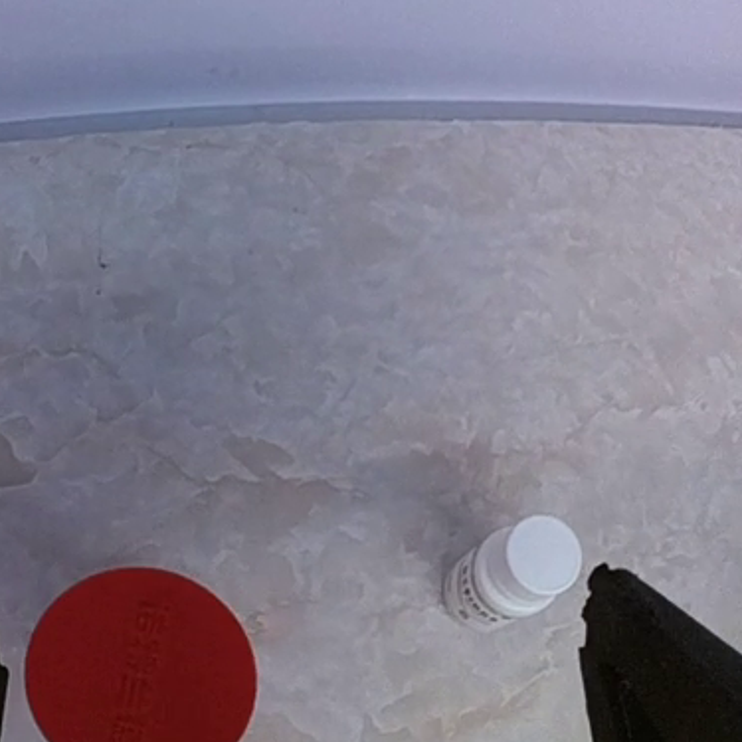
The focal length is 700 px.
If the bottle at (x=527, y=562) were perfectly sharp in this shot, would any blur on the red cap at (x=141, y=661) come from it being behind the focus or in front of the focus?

in front of the focus

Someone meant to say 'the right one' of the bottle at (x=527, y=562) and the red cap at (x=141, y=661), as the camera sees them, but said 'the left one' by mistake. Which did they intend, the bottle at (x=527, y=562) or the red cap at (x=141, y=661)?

the bottle

